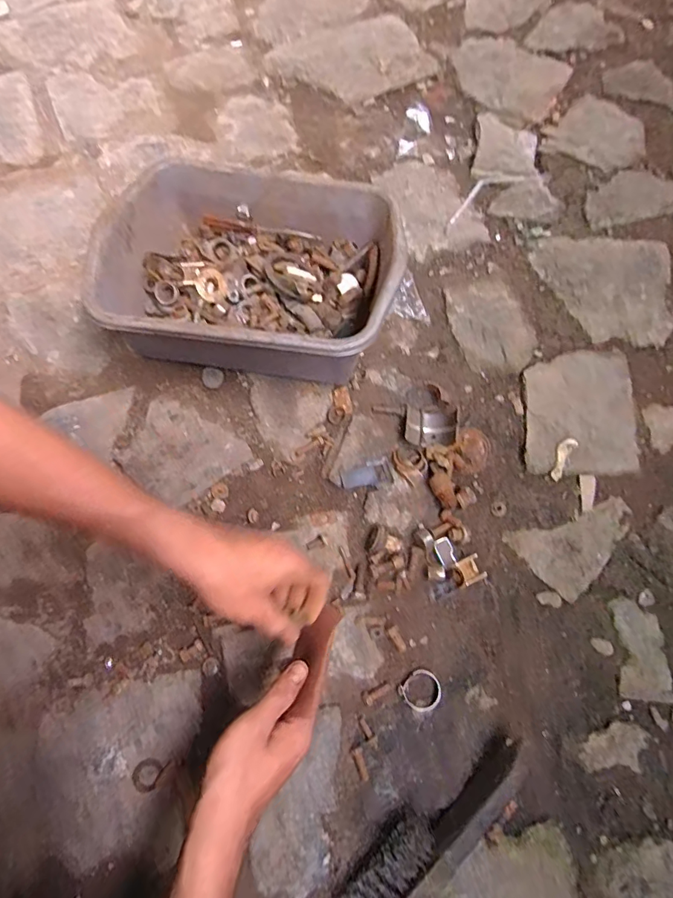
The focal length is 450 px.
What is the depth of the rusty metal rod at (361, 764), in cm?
45.6
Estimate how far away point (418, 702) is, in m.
0.470
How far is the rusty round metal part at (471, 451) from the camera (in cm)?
56.7
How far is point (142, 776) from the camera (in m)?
0.445
